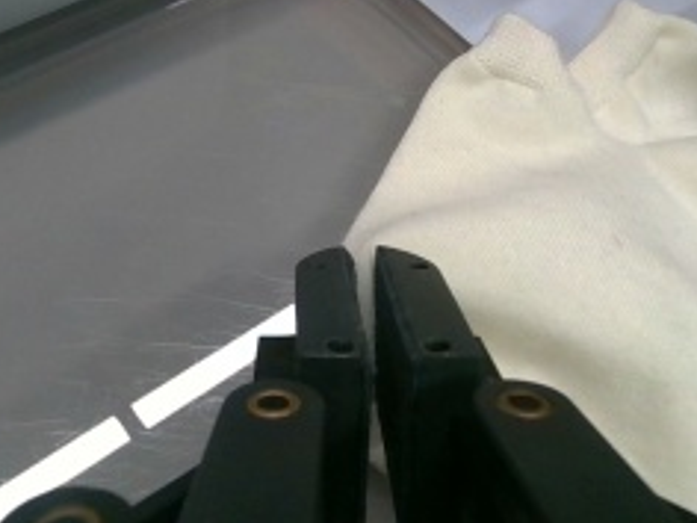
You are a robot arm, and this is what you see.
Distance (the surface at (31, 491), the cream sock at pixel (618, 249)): 10.3 centimetres
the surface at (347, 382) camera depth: 7.4 centimetres
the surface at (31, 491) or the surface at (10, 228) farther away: the surface at (10, 228)
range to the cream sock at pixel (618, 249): 10.7 centimetres
